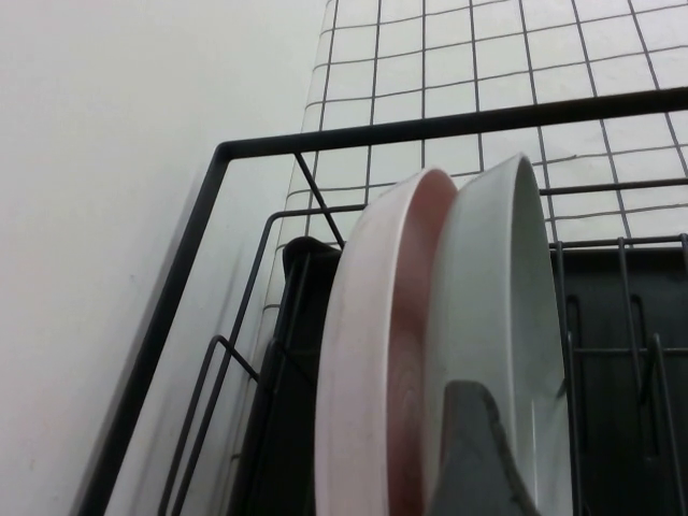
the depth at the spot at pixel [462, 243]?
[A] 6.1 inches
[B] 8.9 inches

A

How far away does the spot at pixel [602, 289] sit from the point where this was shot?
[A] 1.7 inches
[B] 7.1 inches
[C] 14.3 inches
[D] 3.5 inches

C

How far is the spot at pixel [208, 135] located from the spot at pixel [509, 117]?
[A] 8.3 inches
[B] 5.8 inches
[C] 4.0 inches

B

